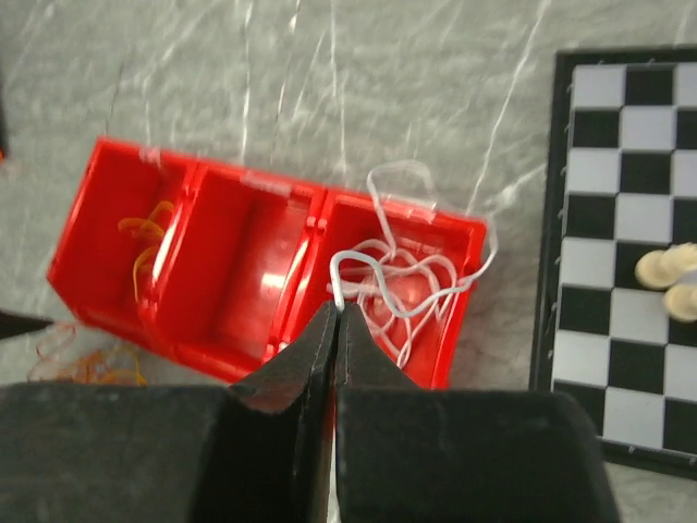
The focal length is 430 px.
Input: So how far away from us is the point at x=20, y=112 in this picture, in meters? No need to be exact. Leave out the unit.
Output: 0.55
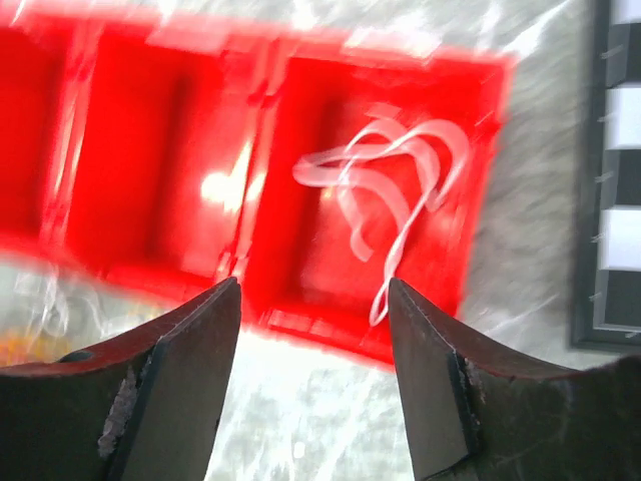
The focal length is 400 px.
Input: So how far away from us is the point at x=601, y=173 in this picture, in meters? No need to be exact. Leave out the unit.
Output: 0.23
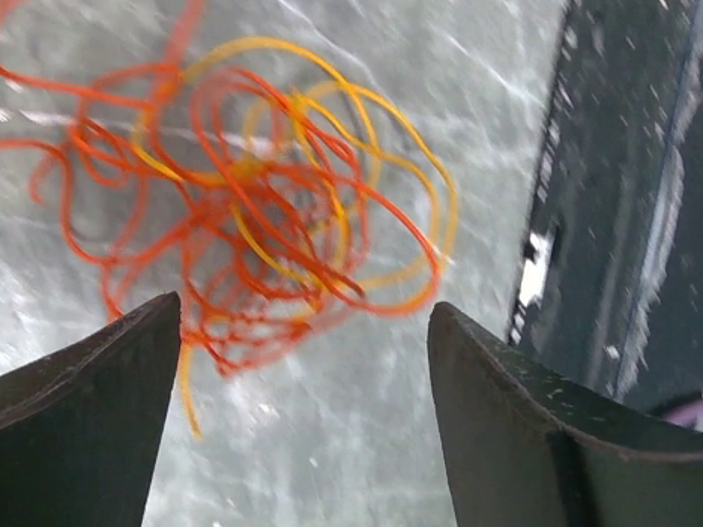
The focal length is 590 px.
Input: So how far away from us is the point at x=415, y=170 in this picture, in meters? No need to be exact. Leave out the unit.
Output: 0.23
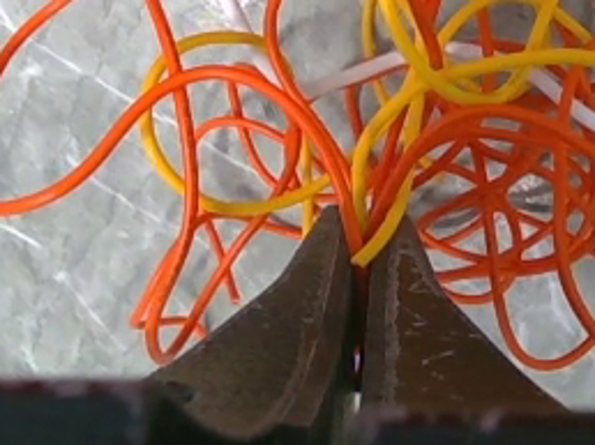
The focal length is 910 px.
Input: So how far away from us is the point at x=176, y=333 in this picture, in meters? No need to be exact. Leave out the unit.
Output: 0.23
